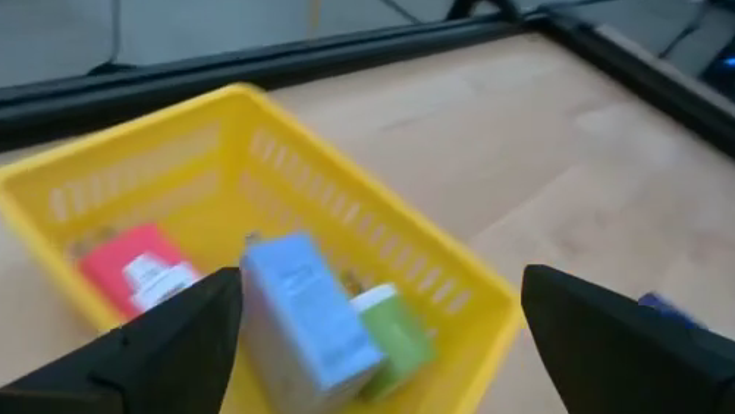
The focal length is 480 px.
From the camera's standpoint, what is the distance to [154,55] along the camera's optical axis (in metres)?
1.65

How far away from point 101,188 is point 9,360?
67 millimetres

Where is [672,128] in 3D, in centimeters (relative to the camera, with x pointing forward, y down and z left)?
(50.6, -8.1, -31.4)

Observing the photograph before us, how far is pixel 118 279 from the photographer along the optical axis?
0.16 metres

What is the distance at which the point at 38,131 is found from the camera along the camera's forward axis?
0.22 metres

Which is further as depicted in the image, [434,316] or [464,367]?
[434,316]

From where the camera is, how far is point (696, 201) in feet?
1.35

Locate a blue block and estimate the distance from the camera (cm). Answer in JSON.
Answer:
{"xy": [305, 317], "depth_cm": 15.7}

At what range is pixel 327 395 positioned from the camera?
15.1cm

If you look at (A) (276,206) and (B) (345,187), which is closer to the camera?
(B) (345,187)

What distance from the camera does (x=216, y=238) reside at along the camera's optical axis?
219mm

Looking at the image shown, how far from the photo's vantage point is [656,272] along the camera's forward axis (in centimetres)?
32.3

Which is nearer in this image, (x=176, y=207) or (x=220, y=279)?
(x=220, y=279)

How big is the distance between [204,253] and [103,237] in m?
0.04

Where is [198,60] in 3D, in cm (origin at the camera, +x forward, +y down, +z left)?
(28.3, -8.9, 10.3)

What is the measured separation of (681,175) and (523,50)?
198 millimetres

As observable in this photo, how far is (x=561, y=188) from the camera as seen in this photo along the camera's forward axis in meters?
0.35

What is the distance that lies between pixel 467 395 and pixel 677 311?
7.55 inches
